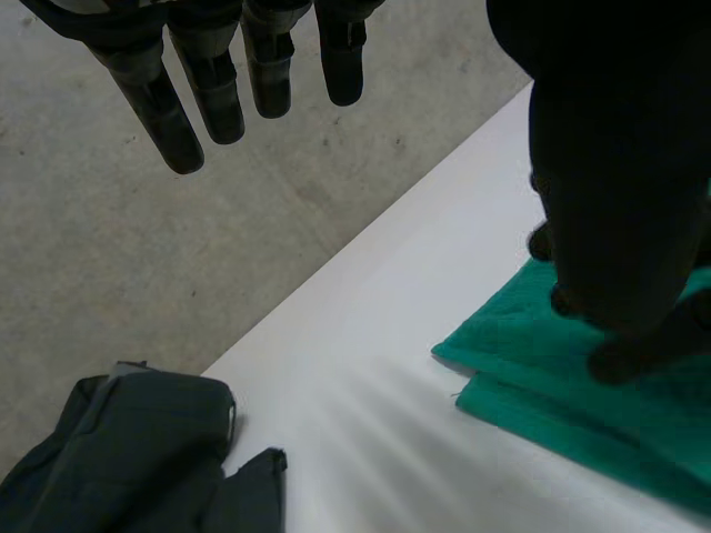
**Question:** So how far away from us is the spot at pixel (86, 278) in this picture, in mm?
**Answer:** 587

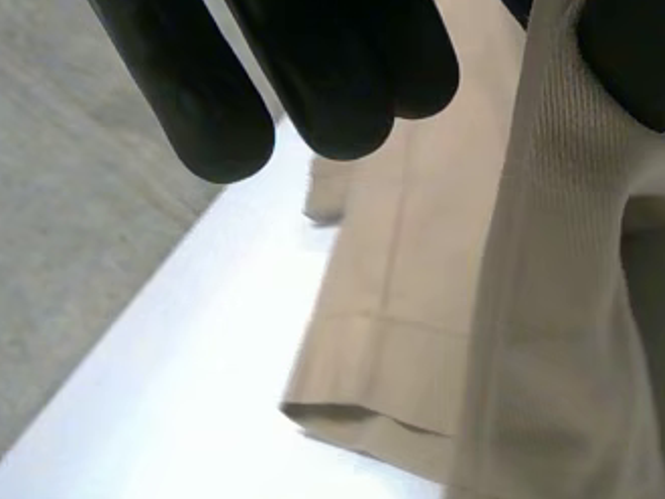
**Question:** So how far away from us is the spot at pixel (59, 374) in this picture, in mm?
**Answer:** 660

